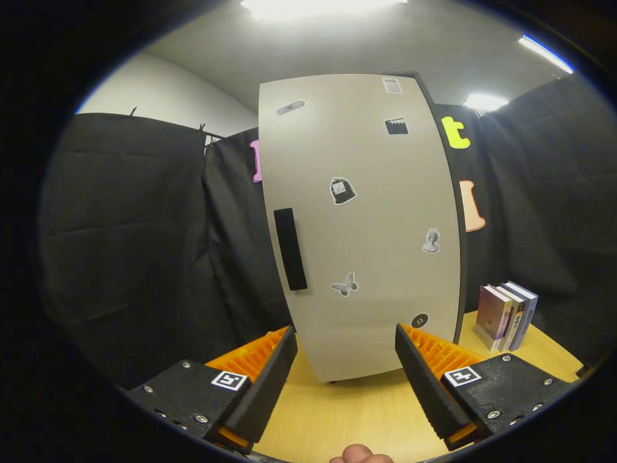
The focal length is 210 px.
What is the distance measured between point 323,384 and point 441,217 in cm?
61.3

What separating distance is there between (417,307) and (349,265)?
152 millimetres

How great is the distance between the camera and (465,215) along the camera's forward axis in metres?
0.799

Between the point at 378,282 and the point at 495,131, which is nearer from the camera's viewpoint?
the point at 378,282

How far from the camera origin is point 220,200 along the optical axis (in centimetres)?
109.8

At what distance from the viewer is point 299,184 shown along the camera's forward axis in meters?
0.309

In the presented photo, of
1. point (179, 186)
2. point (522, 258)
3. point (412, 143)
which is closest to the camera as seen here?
point (412, 143)

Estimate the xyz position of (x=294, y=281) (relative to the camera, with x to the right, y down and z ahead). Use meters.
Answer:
(-0.023, 0.087, 0.311)

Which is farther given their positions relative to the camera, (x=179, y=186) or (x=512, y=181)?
(x=179, y=186)

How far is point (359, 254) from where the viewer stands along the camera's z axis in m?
0.308

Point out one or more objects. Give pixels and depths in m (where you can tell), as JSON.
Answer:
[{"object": "tall pale grey cabinet", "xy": [362, 212], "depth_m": 0.304}, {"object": "light wooden table", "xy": [349, 418]}]

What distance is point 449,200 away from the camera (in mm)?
287

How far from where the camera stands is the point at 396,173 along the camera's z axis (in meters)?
0.296

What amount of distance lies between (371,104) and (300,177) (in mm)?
198

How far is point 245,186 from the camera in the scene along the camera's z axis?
3.694 feet

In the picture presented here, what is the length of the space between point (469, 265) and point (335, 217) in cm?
89.2

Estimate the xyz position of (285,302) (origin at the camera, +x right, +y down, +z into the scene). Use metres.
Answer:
(-0.125, 0.402, 0.998)

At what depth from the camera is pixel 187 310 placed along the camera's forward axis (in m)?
0.839
